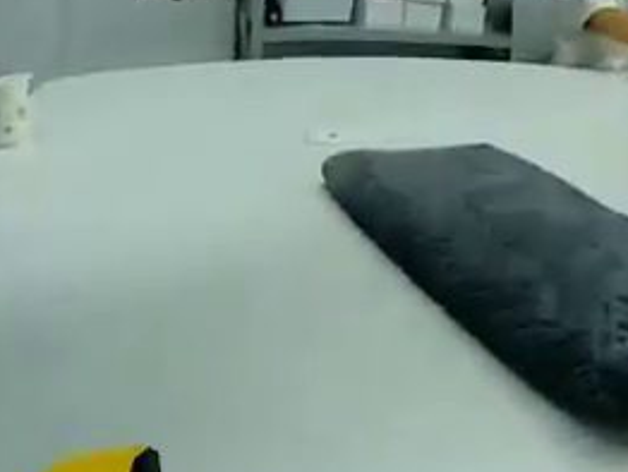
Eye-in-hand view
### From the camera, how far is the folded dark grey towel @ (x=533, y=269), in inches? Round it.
11 inches

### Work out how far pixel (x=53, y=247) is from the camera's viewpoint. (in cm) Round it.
36 centimetres

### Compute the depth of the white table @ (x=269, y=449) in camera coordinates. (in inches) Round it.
8 inches

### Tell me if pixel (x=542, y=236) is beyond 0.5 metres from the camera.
no

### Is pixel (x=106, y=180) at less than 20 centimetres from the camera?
no

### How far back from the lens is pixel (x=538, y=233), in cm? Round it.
32 centimetres

